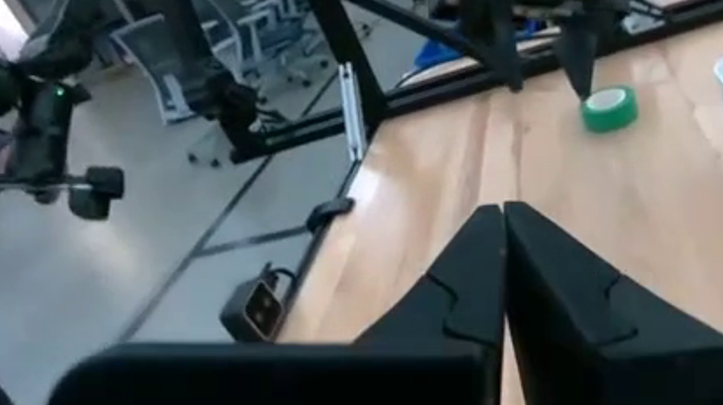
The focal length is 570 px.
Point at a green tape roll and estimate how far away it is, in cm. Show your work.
Location: (608, 107)
Edge pixels: (583, 114), (635, 104)
Apparent size = √((635 - 583)² + (114 - 104)²) = 53 px
True size ≈ 5.6 cm
Distance = focal length × true size / apparent size = 570 × 5.6 / 53 = 60.2 cm
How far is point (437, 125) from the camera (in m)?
0.81
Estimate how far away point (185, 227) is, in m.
3.06
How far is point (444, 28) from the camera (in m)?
0.81
